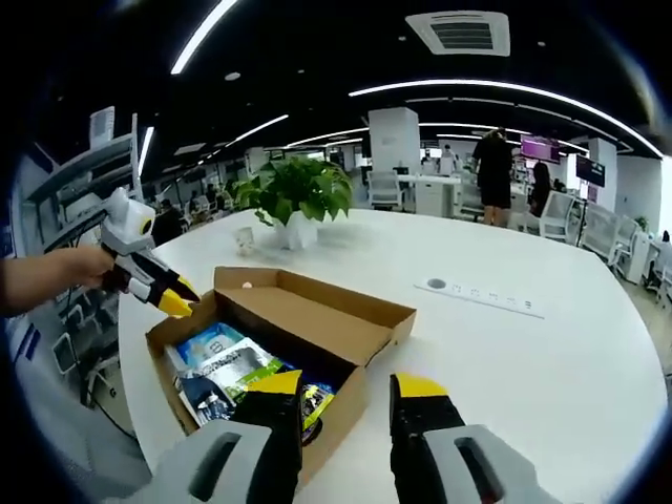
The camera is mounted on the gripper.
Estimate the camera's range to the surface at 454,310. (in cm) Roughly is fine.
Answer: Estimated at 37 centimetres.
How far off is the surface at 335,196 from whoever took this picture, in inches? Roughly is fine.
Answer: It's about 25 inches away.
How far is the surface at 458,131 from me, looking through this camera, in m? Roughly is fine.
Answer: About 4.73 metres from the camera.
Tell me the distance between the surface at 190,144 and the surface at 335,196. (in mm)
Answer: The distance is about 6013 millimetres.
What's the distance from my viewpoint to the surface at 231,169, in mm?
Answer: The depth is 5250 millimetres.
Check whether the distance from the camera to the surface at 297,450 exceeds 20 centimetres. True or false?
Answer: False
